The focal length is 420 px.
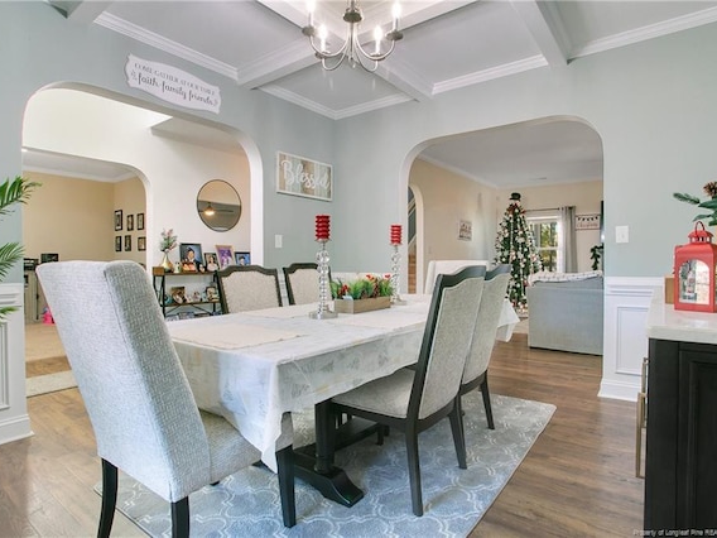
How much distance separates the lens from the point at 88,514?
167 cm

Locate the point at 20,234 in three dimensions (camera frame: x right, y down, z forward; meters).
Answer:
(-1.91, -0.20, 2.41)

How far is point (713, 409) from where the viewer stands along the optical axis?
0.92 metres

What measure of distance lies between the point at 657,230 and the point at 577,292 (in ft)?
5.28

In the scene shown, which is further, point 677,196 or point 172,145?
point 172,145

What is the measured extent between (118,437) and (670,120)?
356cm

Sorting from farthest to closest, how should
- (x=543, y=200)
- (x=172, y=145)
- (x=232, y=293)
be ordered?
(x=543, y=200) > (x=172, y=145) > (x=232, y=293)

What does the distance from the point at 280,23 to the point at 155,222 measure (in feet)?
11.3

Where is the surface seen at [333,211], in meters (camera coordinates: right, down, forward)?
(-0.26, -0.62, 4.54)

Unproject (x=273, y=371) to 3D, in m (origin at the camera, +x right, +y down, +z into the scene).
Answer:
(-0.25, 0.30, 1.22)

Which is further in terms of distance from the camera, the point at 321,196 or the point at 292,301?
the point at 321,196

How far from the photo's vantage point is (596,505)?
1.67 meters

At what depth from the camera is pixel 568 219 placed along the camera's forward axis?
815 cm

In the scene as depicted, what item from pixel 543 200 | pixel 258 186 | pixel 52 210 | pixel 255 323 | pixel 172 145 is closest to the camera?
pixel 255 323

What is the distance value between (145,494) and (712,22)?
416cm

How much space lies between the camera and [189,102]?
3209 millimetres

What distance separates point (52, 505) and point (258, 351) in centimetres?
123

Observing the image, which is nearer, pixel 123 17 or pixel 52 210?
pixel 123 17

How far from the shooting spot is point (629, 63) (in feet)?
9.68

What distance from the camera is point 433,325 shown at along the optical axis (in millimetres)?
1546

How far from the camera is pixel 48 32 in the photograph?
8.21 feet

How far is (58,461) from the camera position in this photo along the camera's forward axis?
2119 millimetres

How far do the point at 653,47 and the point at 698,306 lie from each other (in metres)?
2.54
